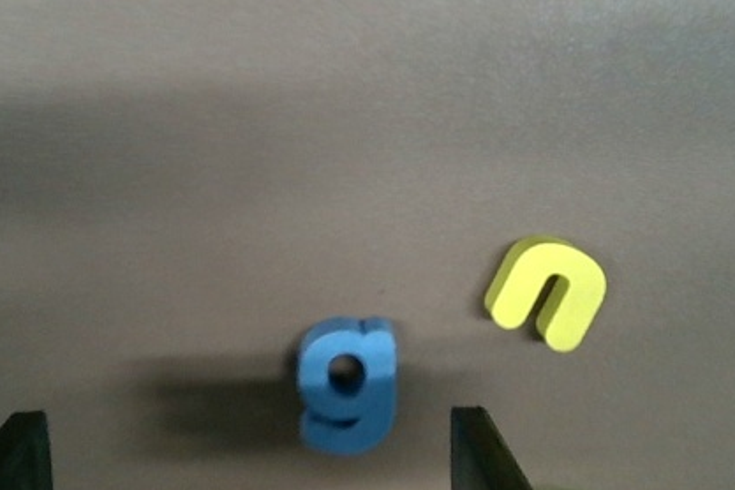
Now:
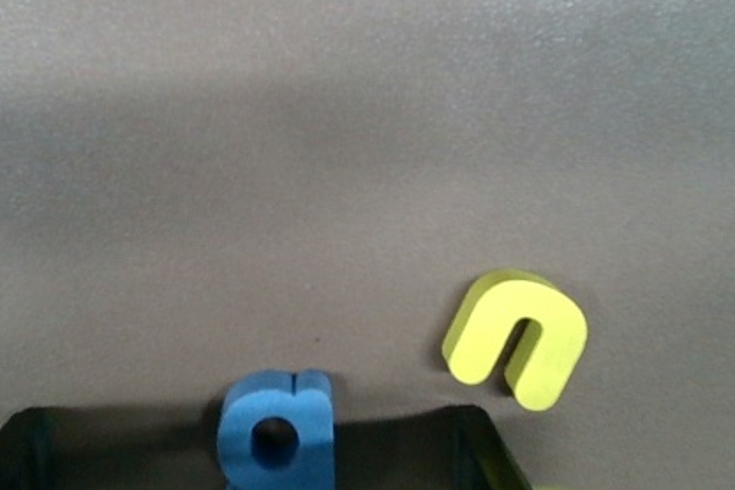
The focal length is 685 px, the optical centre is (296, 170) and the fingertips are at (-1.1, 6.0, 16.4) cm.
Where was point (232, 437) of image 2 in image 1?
[312, 370]
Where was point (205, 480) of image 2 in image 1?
[282, 406]
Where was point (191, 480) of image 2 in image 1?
[268, 406]
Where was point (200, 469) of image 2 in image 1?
[278, 397]
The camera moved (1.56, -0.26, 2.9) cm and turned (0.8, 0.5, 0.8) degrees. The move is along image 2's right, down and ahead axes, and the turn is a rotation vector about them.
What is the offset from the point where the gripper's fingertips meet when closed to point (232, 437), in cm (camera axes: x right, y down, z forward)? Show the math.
In image 1: (312, 370)
Lens distortion: small
With the camera's turn undone = (312, 370) rotated by (-0.8, -0.5, -0.8) degrees = (309, 380)
Shift in x = 309 - 232 = 77 px
Pixels from centre = 309 - 296 = 13 px
Depth = (focal length * move right - pixels from centre * move ahead) / shift = (685 * 1.56 - 13 * 2.9) / 77 = (1068.6 - 37.7) / 77 = 1030.9 / 77 = 13.4 cm
Right of the camera = (x - centre x) * depth / focal length = (232 - 296) * 13.4 / 685 = -1.3 cm
Down from the camera = (y - centre y) * depth / focal length = (437 - 170) * 13.4 / 685 = 5.2 cm
From the fingertips = (right, down, depth) - fingertips = (-1.3, 5.2, 13.4) - (-1.1, 6.0, 16.4) = (-0.2, -0.8, -3.0) cm
Would the fingertips close on that exact spot? maybe
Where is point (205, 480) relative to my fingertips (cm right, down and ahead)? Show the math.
In image 1: (282, 406)
Lens distortion: small
With the camera's turn undone = (282, 406) rotated by (-0.8, -0.5, -0.8) degrees = (279, 417)
Shift in x = 279 - 205 = 74 px
Pixels from centre = 279 - 296 = -17 px
Depth = (focal length * move right - pixels from centre * move ahead) / shift = (685 * 1.56 - (-17) * 2.9) / 74 = (1068.6 - (-49.3)) / 74 = 1117.9 / 74 = 15.1 cm
Right of the camera = (x - centre x) * depth / focal length = (205 - 296) * 15.1 / 685 = -2.0 cm
Down from the camera = (y - centre y) * depth / focal length = (480 - 170) * 15.1 / 685 = 6.8 cm
From the fingertips = (right, down, depth) - fingertips = (-2.0, 6.8, 15.1) - (-1.1, 6.0, 16.4) = (-0.9, 0.8, -1.3) cm
Would the fingertips close on that exact spot? yes
